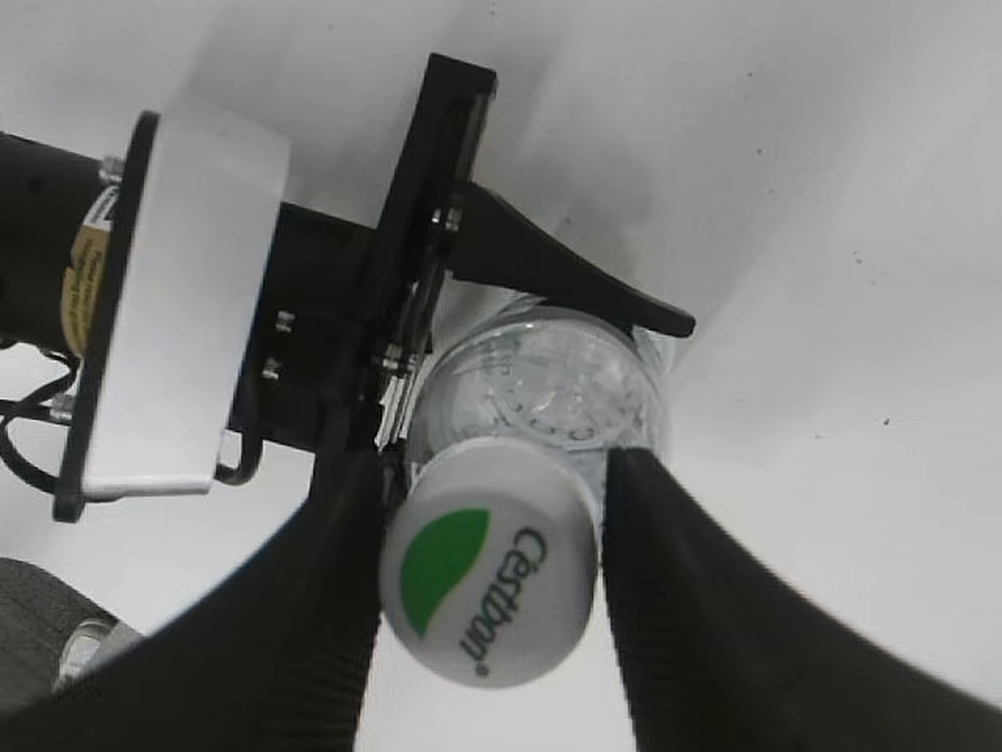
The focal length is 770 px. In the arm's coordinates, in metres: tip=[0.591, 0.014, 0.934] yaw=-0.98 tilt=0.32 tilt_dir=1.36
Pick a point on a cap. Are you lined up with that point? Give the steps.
Cap: at (489, 580)
Going straight down, the gripper lands at: (497, 508)
Offset right in the image: about 0.001 m
Offset up in the image: about -0.008 m
Image right, in the arm's axes = (cos(yaw), sin(yaw)) = (cos(-0.98), sin(-0.98)) = (0.557, -0.830)
Image up, in the arm's axes = (-sin(yaw), cos(yaw)) = (0.830, 0.557)
Move = offset right * image right + offset up * image up = 0.001 * (0.557, -0.830) + (-0.008) * (0.830, 0.557) = (-0.006, -0.005) m
Goal = tip + move = (0.591, 0.014) + (-0.006, -0.005) = (0.585, 0.009) m
Length of the move = sqrt((-0.006)^2 + (-0.005)^2) = 0.008 m
Lined up (within 0.02 m)? 0.008 < 0.02, so yes
